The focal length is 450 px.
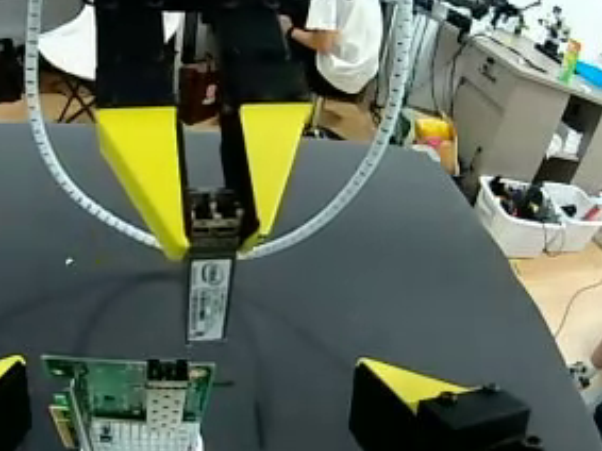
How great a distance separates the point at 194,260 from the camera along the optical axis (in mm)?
135

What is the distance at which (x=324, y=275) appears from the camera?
1.410 feet

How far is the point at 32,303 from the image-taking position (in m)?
0.314

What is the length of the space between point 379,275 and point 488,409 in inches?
14.78

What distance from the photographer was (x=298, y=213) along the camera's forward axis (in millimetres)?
494

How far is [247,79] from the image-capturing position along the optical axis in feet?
0.488

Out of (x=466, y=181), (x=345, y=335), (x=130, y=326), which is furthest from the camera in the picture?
(x=466, y=181)

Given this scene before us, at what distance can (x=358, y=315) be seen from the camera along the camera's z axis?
1.315ft

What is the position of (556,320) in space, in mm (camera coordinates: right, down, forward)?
(1104, 398, 1648)

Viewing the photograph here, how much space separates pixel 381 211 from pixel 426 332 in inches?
7.00

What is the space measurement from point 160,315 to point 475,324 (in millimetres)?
305

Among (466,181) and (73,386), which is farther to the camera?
(466,181)

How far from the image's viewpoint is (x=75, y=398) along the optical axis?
14.8 centimetres

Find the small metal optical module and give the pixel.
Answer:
[213, 296]

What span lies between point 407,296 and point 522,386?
0.498 feet

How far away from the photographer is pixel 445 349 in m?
0.392

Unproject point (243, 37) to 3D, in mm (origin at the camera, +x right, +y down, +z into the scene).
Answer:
(-19, -69, 153)

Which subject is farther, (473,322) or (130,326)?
(473,322)
